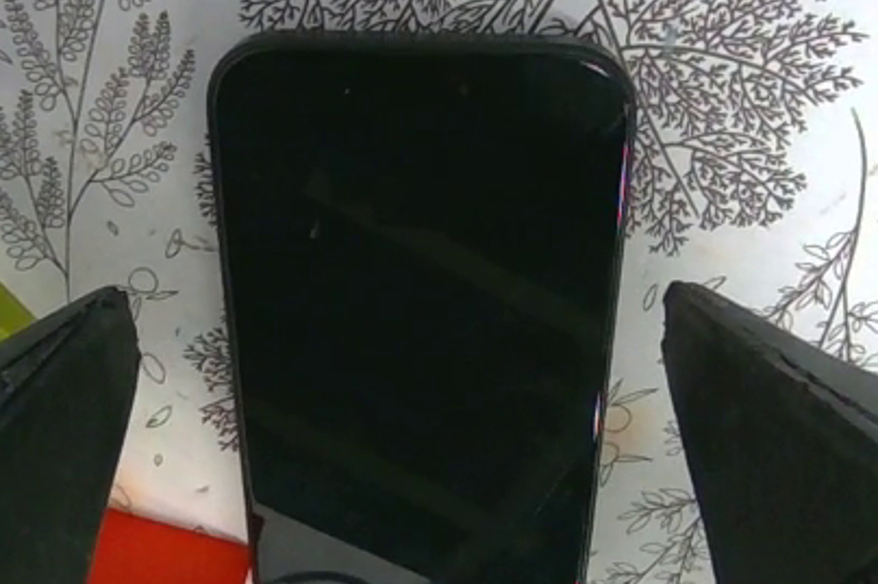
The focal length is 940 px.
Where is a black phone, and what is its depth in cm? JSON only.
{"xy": [418, 155], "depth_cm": 15.9}
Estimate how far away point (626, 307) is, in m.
0.179
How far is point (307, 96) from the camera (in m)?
0.156
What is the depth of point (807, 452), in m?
0.097
